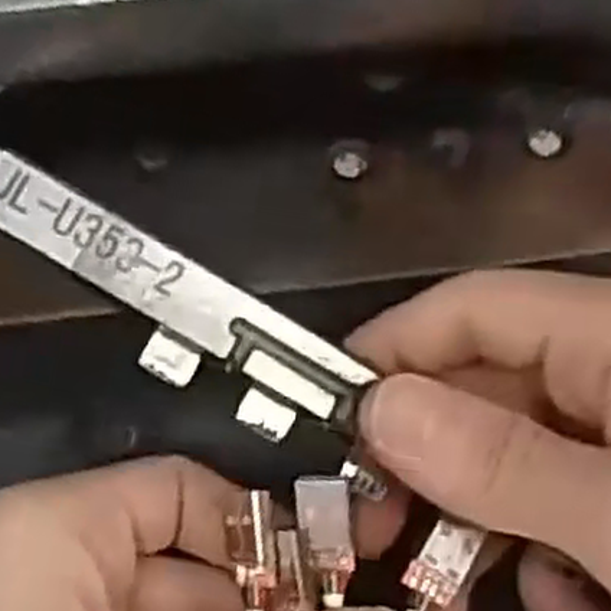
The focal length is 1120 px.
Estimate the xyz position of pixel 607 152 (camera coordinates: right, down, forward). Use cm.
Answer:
(9.2, -4.7, 34.2)

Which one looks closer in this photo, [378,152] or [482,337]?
[482,337]

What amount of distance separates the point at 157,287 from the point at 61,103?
0.119 m

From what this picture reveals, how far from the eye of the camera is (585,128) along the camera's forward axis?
0.344 metres

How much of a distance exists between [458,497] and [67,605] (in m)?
0.079

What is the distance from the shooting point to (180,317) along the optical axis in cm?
23.0

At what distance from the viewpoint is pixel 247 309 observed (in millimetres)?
236

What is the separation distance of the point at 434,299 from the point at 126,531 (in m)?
0.084

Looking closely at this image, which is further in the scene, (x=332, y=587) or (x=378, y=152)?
(x=378, y=152)

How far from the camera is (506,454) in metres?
0.221

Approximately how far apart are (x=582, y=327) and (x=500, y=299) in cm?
2.1

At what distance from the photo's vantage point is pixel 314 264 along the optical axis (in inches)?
13.11

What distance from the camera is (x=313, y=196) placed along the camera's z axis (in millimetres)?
338

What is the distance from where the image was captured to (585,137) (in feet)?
1.126

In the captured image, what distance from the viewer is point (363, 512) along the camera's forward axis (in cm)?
24.9

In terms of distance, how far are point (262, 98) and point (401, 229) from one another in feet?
0.188

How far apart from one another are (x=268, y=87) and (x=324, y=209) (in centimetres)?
4.0

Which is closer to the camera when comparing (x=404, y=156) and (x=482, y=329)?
(x=482, y=329)

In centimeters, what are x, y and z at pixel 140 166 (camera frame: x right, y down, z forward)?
(-5.0, -4.2, 33.5)

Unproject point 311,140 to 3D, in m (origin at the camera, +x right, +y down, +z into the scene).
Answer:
(0.002, -0.050, 0.339)

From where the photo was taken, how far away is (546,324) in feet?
0.765
